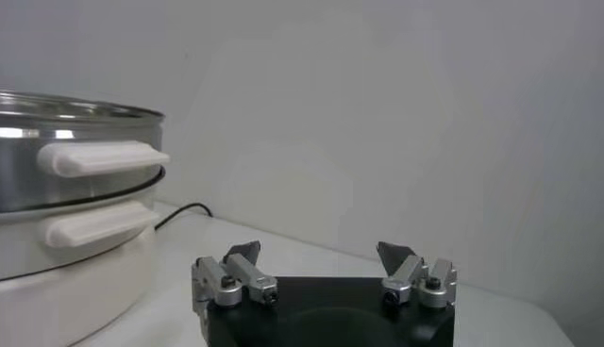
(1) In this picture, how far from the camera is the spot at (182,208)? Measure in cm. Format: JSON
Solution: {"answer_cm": 61.3}
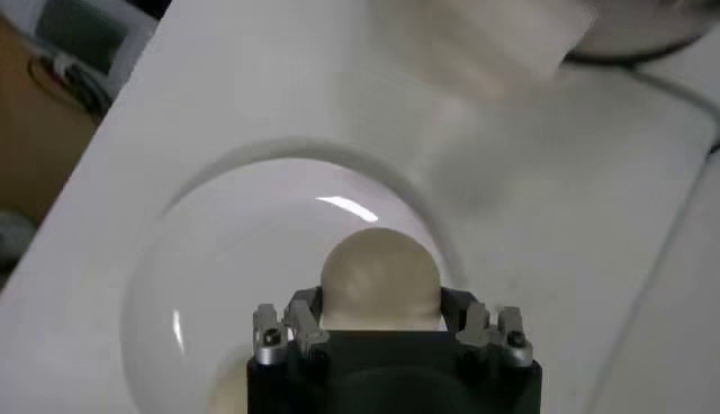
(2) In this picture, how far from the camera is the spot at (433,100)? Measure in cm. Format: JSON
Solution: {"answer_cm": 39.1}
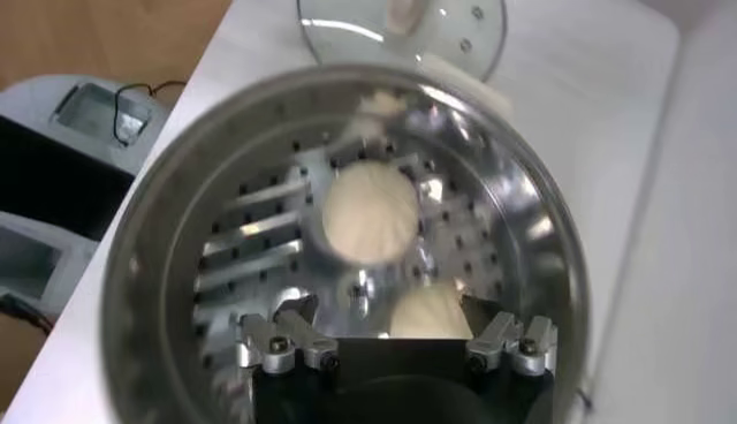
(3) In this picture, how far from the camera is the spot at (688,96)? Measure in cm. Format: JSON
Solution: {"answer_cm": 52.5}
